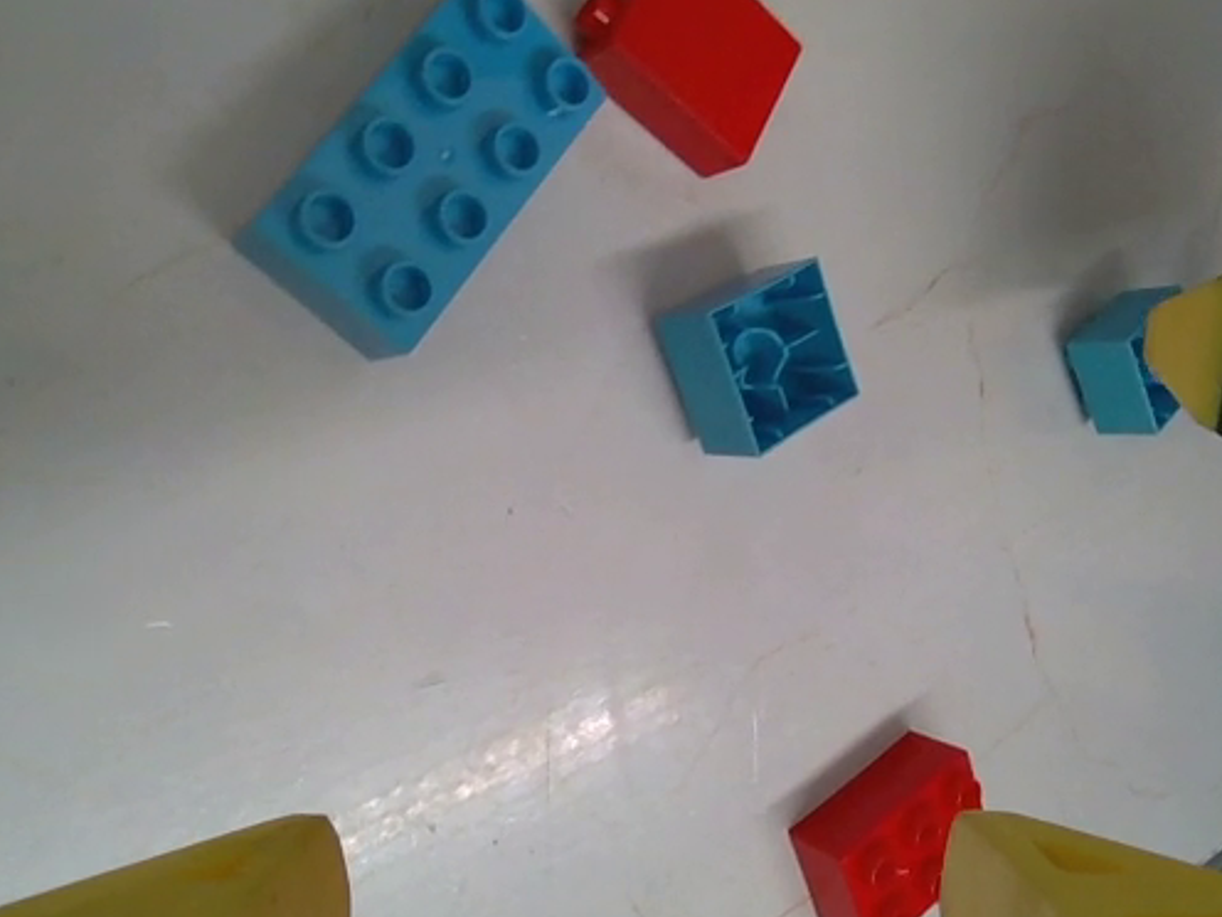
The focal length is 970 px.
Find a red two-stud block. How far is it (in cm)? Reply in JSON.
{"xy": [868, 849], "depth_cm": 23.1}
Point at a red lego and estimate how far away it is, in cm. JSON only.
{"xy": [683, 48], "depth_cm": 19.1}
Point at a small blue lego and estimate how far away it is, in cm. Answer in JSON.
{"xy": [1127, 400], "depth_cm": 27.6}
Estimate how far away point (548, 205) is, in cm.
19.4
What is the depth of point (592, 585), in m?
0.206
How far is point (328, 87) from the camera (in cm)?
17.0
